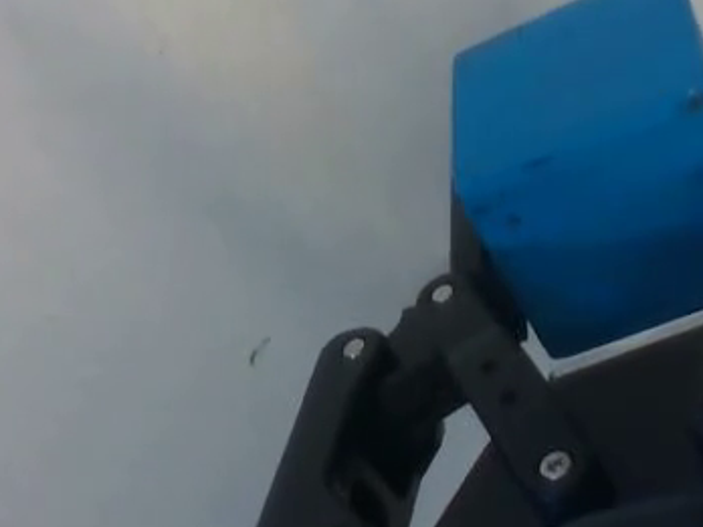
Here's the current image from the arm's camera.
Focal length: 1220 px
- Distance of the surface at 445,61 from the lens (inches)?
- about 14.8 in
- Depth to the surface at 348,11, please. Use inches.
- about 14.5 in
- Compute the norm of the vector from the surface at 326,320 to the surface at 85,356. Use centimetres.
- about 9.6 cm
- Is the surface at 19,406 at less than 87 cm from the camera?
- yes
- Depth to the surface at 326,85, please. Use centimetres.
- about 38.6 cm
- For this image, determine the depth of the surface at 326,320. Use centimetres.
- about 44.6 cm
